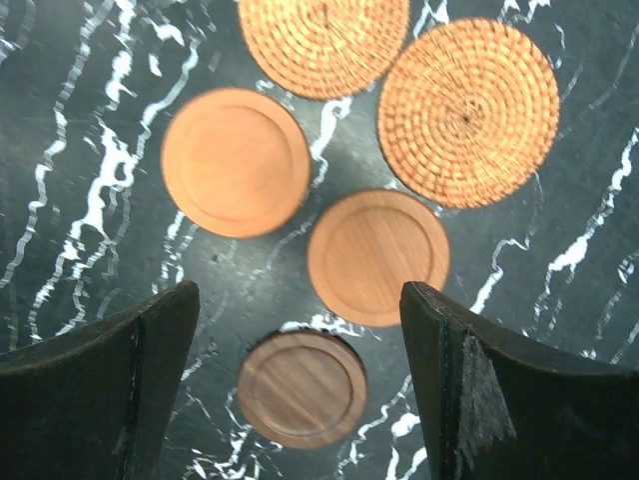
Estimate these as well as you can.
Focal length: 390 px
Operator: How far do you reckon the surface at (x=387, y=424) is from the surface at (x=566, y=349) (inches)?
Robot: 5.3
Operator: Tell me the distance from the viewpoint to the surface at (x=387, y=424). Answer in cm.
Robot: 28.1
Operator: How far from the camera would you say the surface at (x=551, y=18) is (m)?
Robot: 0.225
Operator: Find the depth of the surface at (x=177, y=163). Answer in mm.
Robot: 238
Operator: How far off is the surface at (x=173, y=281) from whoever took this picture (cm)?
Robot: 26.0
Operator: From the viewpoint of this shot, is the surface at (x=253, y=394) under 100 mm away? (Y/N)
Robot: N
